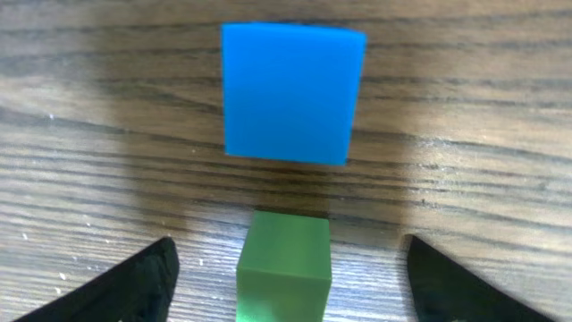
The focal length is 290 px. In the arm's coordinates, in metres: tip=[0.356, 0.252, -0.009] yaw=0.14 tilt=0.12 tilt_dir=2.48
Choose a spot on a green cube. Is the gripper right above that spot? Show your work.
Green cube: at (285, 263)
Spot straight below the gripper: (285, 254)
Offset right in the picture ≈ 0.001 m
Offset up in the picture ≈ 0.010 m, after correcting for the viewing angle (in raw pixels, the point is below the landing spot)
Picture right, in the arm's axes = (cos(yaw), sin(yaw)) = (cos(0.14), sin(0.14)) = (0.990, 0.140)
Picture up, in the arm's axes = (-sin(yaw), cos(yaw)) = (-0.140, 0.990)
Move = offset right × picture right + offset up × picture up = 0.001 × (0.990, 0.140) + 0.010 × (-0.140, 0.990) = (0.000, 0.010) m
Target = tip + move = (0.356, 0.252) + (0.000, 0.010) = (0.356, 0.262) m
Length of the move = √(0.000² + 0.010²) = 0.010 m
Lined up (within 0.02 m)? 0.010 < 0.02, so yes
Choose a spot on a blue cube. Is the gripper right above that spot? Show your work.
Blue cube: at (293, 94)
Spot straight below the gripper: (285, 254)
Offset right in the picture ≈ 0.002 m
Offset up in the picture ≈ 0.057 m
Picture right, in the arm's axes = (cos(yaw), sin(yaw)) = (cos(0.14), sin(0.14)) = (0.990, 0.140)
Picture up, in the arm's axes = (-sin(yaw), cos(yaw)) = (-0.140, 0.990)
Move = offset right × picture right + offset up × picture up = 0.002 × (0.990, 0.140) + 0.057 × (-0.140, 0.990) = (-0.006, 0.057) m
Target = tip + move = (0.356, 0.252) + (-0.006, 0.057) = (0.350, 0.309) m
Length of the move = √((-0.006)² + 0.057²) = 0.057 m
Lined up (within 0.02 m)? 0.057 ≥ 0.02, so no
